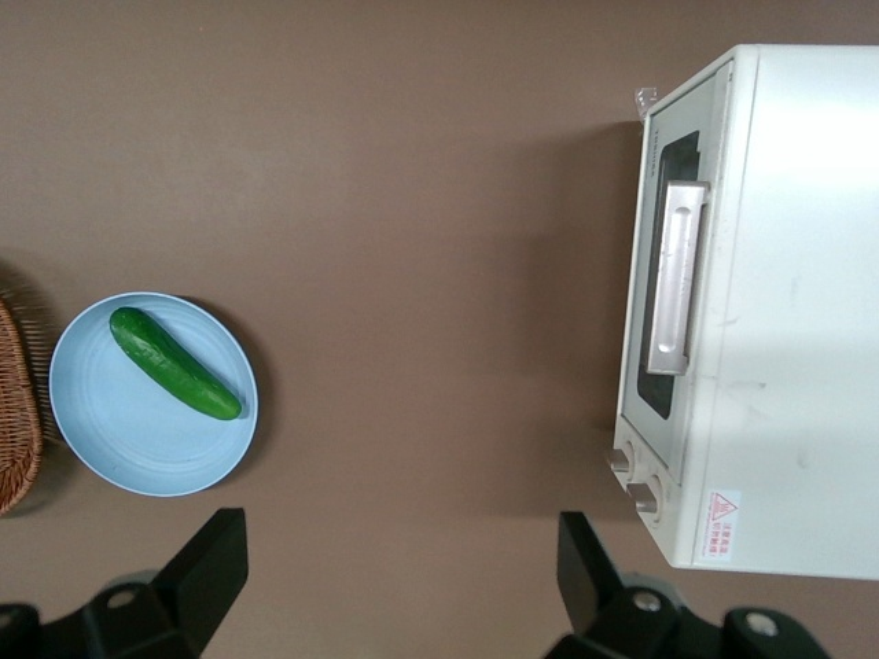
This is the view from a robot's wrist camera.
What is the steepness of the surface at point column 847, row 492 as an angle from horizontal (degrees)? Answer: 2°
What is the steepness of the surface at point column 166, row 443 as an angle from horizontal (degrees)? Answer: 2°
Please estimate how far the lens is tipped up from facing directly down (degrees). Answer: 10°
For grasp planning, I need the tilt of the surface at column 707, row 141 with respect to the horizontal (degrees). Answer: 84°
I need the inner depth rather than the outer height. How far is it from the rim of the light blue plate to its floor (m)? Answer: 0.017 m
